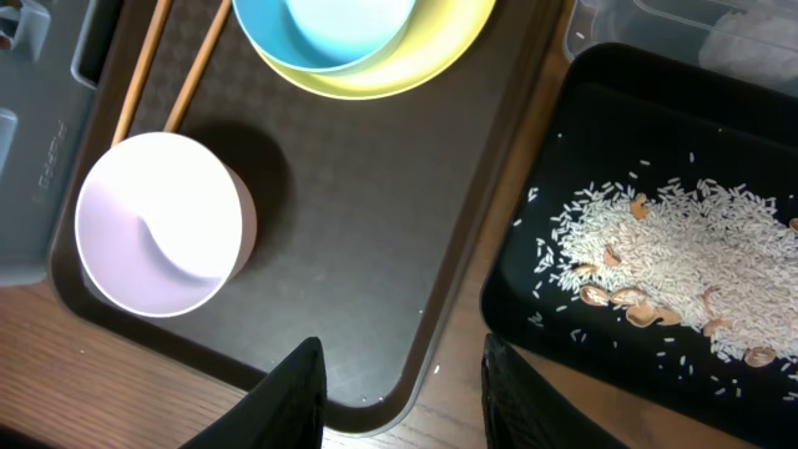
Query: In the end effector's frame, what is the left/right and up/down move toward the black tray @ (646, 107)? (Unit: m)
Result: It's 0.166 metres to the right and 0.030 metres up.
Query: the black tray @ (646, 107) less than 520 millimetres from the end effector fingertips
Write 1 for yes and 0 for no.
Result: 1
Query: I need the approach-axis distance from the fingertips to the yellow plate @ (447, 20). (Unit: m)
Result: I'd say 0.238 metres.
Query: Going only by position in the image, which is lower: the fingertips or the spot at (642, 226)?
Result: The fingertips are lower in the image.
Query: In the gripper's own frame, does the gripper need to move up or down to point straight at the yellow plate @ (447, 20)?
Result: It's up.
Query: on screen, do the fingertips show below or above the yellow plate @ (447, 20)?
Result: In the 2D image, the fingertips are below the yellow plate @ (447, 20).
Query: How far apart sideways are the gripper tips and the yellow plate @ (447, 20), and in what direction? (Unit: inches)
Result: Close to 1.3 inches to the right.
